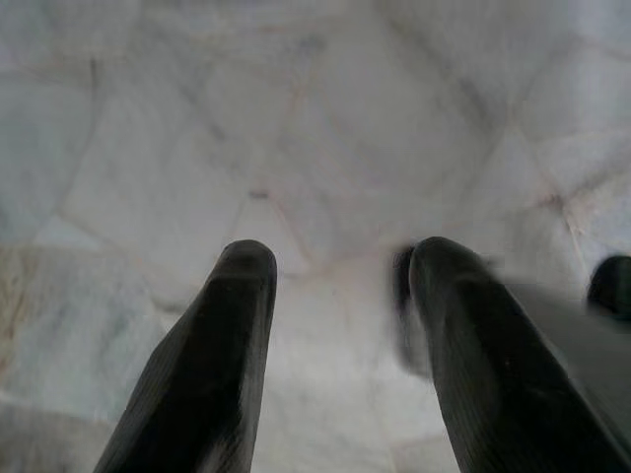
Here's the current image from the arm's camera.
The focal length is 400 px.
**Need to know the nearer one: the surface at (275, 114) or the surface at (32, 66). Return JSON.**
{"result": "surface at (275, 114)"}

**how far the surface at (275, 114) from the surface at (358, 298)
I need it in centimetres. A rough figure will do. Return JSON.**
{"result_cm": 33}

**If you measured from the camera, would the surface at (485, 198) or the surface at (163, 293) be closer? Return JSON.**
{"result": "surface at (485, 198)"}

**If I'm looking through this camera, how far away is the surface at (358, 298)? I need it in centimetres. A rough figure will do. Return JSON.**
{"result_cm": 65}

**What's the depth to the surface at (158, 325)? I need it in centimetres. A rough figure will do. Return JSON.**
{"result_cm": 71}

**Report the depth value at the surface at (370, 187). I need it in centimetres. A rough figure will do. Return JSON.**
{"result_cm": 63}

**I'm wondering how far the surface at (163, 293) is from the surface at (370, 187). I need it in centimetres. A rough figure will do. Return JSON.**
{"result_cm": 41}

